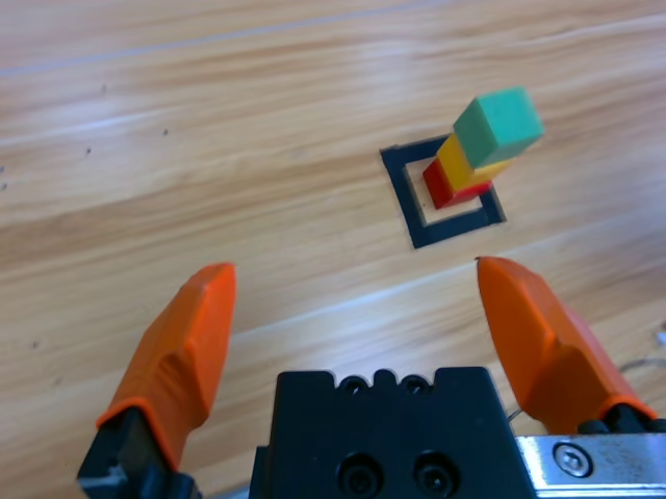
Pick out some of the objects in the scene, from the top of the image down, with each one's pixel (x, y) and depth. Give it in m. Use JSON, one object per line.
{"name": "green cube", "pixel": [497, 126], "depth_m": 0.282}
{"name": "yellow cube", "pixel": [452, 157], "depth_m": 0.333}
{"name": "black square frame", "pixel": [395, 158], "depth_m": 0.399}
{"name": "red cube", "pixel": [442, 195], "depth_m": 0.369}

